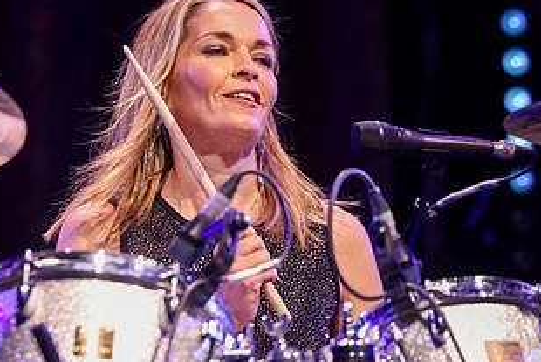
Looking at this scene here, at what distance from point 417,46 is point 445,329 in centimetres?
468

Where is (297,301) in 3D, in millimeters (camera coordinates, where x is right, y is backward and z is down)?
(63, -7194, 282)

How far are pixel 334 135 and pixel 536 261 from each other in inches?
31.4

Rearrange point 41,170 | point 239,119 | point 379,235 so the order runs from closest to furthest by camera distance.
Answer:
point 379,235 < point 239,119 < point 41,170

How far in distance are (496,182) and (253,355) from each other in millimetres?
1213

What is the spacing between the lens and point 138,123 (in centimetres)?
787

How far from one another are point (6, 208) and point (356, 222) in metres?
2.09

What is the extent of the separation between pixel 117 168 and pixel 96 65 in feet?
6.87

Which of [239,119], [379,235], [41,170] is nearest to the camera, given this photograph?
[379,235]

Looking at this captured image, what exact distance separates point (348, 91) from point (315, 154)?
253 mm

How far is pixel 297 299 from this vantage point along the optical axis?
7198mm

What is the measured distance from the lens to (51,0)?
9.78 metres

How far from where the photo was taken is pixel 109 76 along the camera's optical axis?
9741 millimetres

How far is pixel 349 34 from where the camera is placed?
32.9 feet

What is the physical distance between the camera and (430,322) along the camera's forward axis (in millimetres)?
5270

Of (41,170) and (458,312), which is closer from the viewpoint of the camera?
(458,312)

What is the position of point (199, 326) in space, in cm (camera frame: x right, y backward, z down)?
(-12, -516, 24)

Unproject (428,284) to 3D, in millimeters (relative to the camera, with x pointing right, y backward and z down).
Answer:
(281, -5470, 183)

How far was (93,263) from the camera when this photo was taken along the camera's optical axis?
5027 millimetres

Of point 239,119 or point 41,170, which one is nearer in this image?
point 239,119

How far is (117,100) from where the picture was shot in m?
9.05

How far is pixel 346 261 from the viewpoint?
290 inches

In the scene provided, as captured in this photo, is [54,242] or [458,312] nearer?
[458,312]
